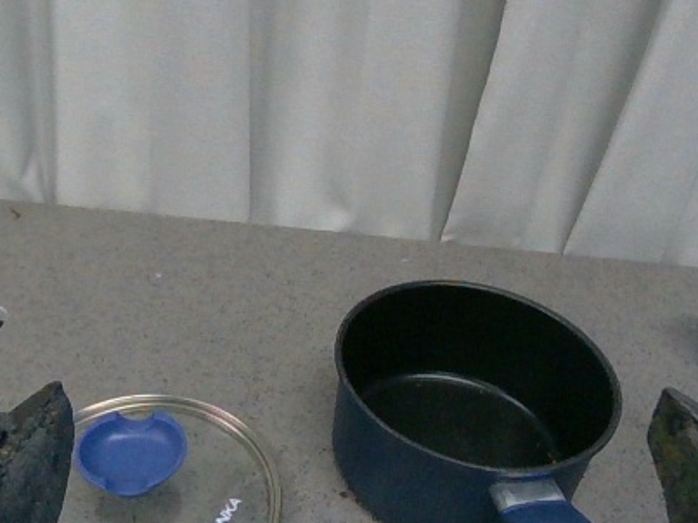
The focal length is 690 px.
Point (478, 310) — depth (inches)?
approx. 19.6in

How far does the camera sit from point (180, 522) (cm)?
approx. 39.8cm

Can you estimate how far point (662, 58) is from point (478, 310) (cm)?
approx. 28.8cm

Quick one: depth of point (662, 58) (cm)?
approx. 60.5cm

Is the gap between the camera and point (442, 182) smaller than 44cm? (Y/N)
N

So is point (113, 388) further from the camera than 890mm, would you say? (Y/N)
N

